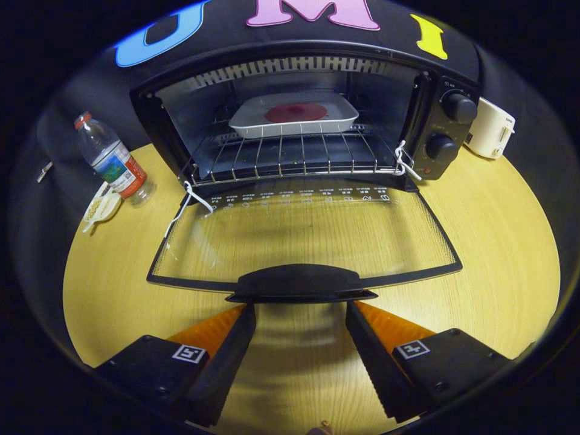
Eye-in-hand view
**Question:** The toaster oven door near (x=301, y=235) is how far from the camera? Measure in mm. Reply in plain English.
**Answer:** Roughly 187 mm.

**Question:** distance from camera to point (x=400, y=299)? Measure in mm. Reply in plain English.
**Answer:** Looks like 139 mm.

**Question:** need distance point (x=350, y=293) to point (x=153, y=248)
Measure in mm. Reply in plain English.
**Answer:** Estimated: 227 mm.

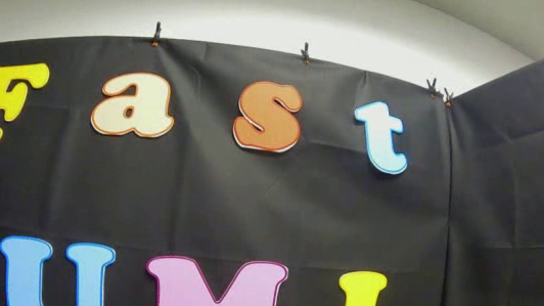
**Question:** Point (x=4, y=120) is how far from the camera? Measure in mm. Reply in plain English.
**Answer:** Roughly 710 mm.

**Question:** distance from camera to point (x=4, y=110)? Measure in mm. Reply in plain English.
**Answer:** Looks like 720 mm.

**Question:** need distance point (x=304, y=100) to point (x=210, y=136)
Measure in mm. Reply in plain English.
**Answer:** Estimated: 309 mm.

